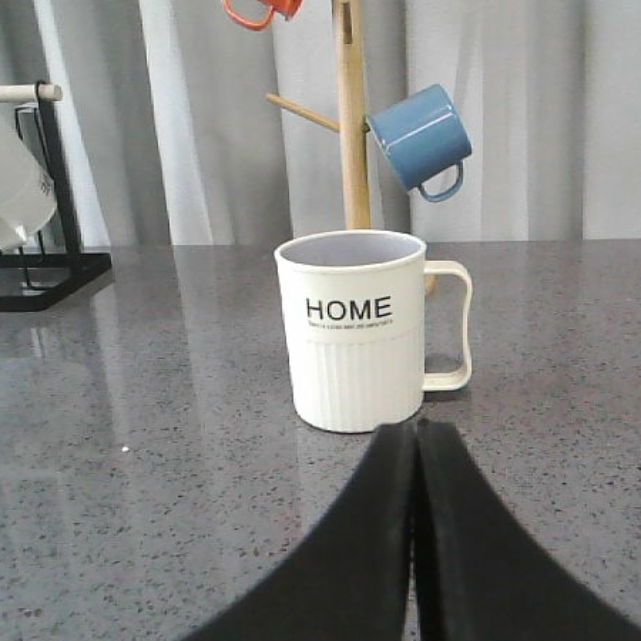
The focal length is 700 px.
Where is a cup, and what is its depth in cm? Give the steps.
Location: (422, 138)
Endpoints: (392, 164), (464, 128)
Size in the image = sqrt((464 - 392)**2 + (164 - 128)**2) = 80 px
Physical size ~ 6.5 cm
Distance = focal length * physical size / size in the image = 700 * 6.5 / 80 = 56.9 cm
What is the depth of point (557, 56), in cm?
70.5
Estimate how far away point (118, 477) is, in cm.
35.4
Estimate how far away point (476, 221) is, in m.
0.750
